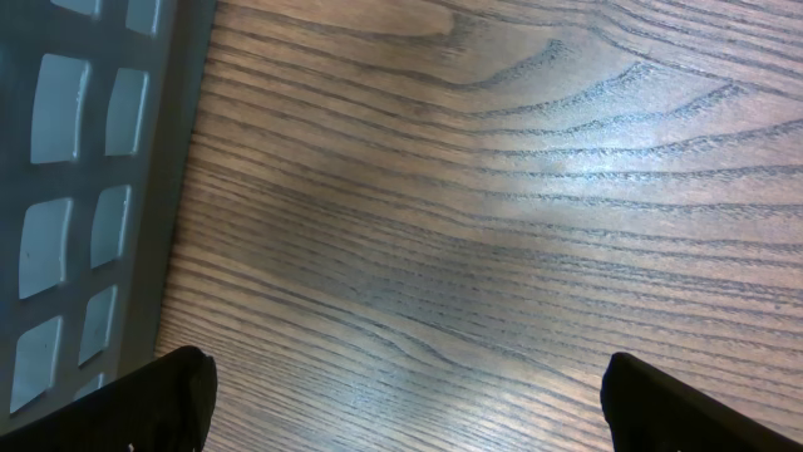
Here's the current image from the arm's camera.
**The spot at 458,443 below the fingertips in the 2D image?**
Yes

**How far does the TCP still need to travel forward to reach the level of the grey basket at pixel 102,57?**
4.2 centimetres

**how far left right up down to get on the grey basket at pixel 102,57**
Left: 7.7 centimetres; up: 6.6 centimetres

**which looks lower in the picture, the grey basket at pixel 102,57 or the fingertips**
The fingertips

